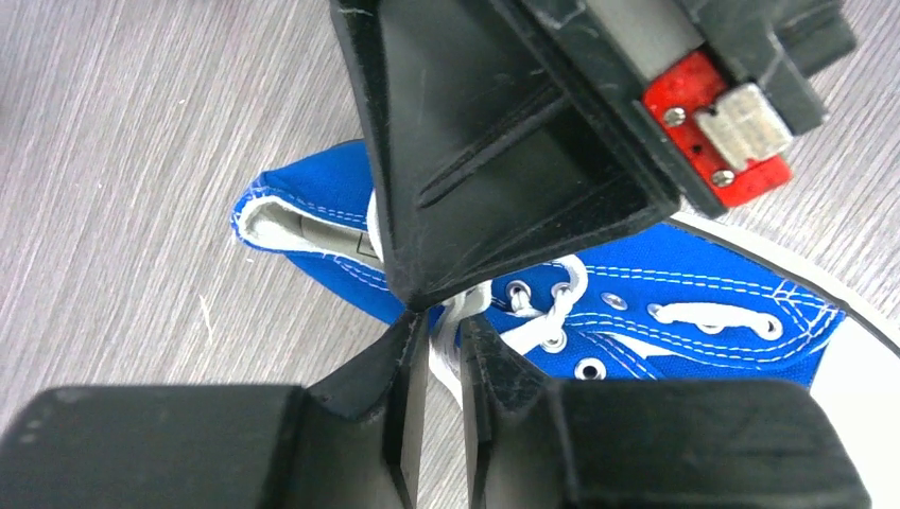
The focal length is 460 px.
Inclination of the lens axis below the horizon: 77°
